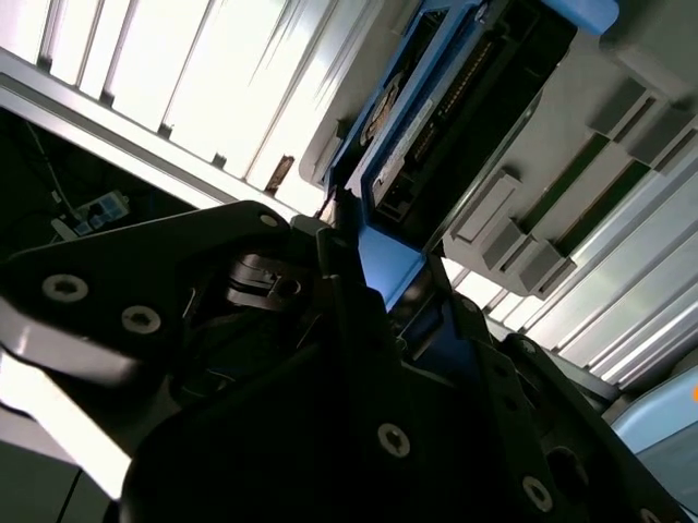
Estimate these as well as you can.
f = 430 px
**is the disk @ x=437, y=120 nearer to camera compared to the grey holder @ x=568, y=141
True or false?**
True.

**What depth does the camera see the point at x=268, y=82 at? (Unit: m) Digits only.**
0.272

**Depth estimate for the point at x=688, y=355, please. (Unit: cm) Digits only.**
36.7

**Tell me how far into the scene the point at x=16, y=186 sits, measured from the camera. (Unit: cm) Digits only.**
116.1

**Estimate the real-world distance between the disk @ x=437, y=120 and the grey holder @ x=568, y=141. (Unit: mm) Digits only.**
197

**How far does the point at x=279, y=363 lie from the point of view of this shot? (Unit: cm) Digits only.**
7.8

